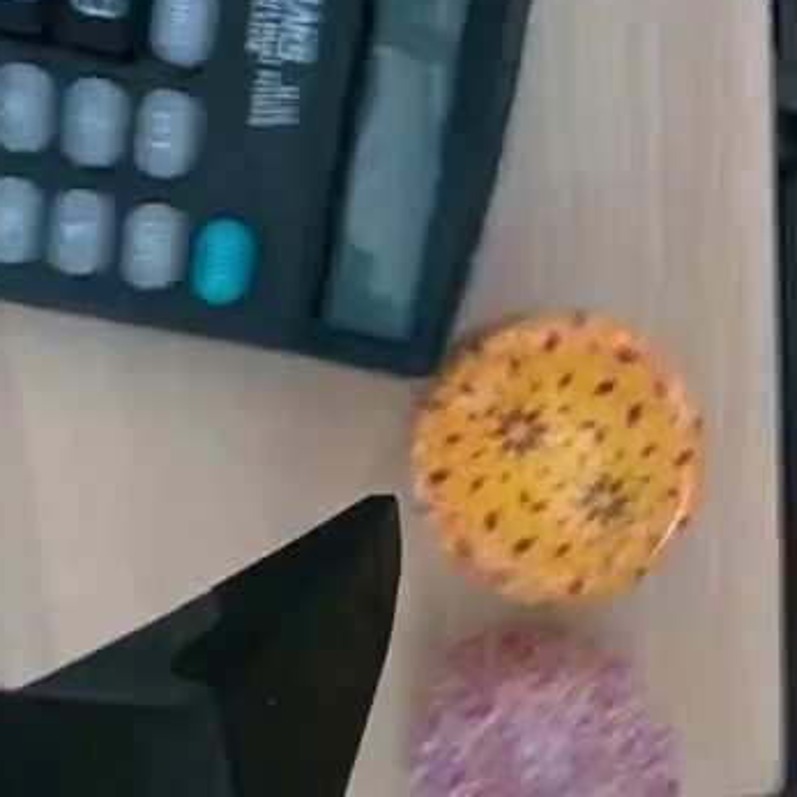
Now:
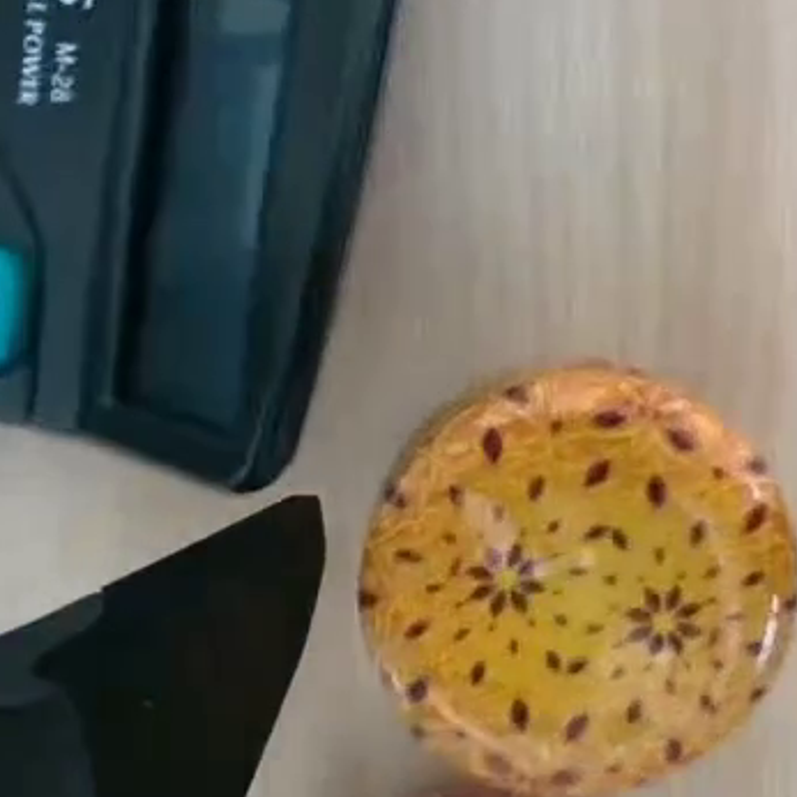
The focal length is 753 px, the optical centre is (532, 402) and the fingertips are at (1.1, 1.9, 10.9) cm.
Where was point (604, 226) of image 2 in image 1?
[623, 209]
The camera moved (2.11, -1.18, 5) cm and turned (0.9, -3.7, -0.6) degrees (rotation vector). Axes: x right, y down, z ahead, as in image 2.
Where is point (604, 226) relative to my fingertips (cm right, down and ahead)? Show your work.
Match in image 1: (623, 209)
Lens distortion: small
Corrected for the turn = (623, 209) rotated by (-0.9, 3.7, 0.6) degrees = (674, 221)
Shift in x = 674 - 604 = 70 px
Pixels from centre = 674 - 532 = 142 px
Depth = (focal length * move right - pixels from centre * move ahead) / shift = (753 * 2.11 - 142 * 5) / 70 = (1588.83 - 710) / 70 = 878.83 / 70 = 12.6 cm
Right of the camera = (x - centre x) * depth / focal length = (604 - 532) * 12.6 / 753 = 1.2 cm
Down from the camera = (y - centre y) * depth / focal length = (226 - 402) * 12.6 / 753 = -2.9 cm
From the fingertips = (right, down, depth) - fingertips = (1.2, -2.9, 12.6) - (1.1, 1.9, 10.9) = (0.1, -4.8, 1.7) cm
Between the fingers? no
